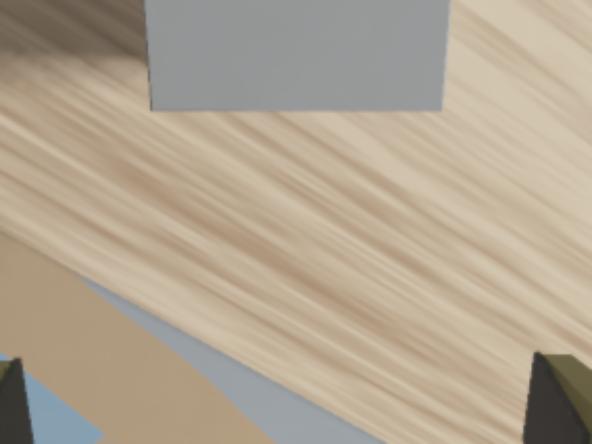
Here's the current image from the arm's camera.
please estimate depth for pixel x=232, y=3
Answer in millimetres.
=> Roughly 125 mm from the viewpoint.
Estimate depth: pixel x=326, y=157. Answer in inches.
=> 7.3 in or so.
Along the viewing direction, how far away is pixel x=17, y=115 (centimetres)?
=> It's 18.2 cm away.
